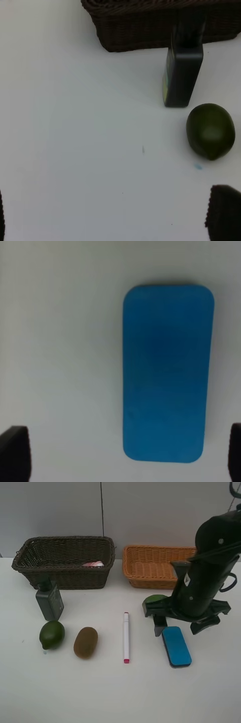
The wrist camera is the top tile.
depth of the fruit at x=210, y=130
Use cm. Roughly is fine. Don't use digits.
thirty-seven centimetres
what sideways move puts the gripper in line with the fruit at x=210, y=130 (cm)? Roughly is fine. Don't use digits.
right by fourteen centimetres
